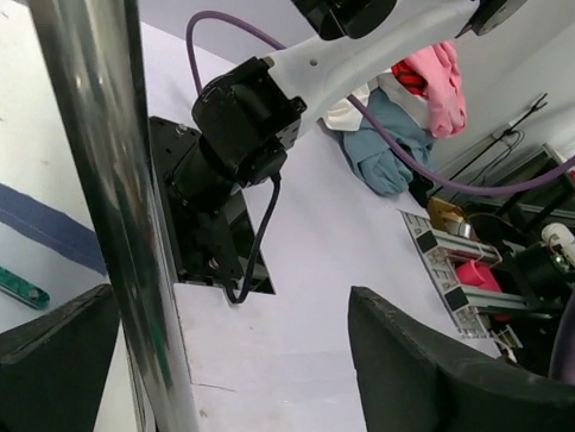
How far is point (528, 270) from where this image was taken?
2.983 feet

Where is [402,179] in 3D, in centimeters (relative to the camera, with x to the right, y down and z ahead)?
(18.6, -5.9, 78.6)

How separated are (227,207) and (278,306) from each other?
0.119 meters

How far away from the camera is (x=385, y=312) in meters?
0.117

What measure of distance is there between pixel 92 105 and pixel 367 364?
0.091 m

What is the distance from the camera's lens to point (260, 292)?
1.527 feet

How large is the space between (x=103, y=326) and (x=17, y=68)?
392mm

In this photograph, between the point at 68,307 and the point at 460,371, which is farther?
the point at 68,307

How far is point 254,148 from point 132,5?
0.304 metres

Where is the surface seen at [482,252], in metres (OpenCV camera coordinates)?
(0.361, 0.070, 0.894)

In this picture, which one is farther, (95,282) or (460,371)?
(95,282)

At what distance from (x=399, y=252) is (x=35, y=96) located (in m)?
0.538

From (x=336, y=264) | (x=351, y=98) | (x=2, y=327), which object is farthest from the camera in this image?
(x=336, y=264)

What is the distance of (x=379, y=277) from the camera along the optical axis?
64.1 cm

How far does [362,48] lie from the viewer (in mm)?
398

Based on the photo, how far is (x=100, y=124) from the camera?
7.5 centimetres

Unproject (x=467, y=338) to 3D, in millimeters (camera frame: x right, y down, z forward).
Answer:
(270, 185, 715)

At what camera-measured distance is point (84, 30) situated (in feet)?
0.219

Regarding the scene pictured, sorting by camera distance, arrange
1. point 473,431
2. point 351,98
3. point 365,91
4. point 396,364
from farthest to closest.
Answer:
point 365,91 > point 351,98 > point 396,364 > point 473,431

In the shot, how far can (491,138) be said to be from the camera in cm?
223.7

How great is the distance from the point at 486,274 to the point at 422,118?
1.015 feet

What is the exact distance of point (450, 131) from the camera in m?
0.830

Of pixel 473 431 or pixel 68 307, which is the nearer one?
pixel 473 431
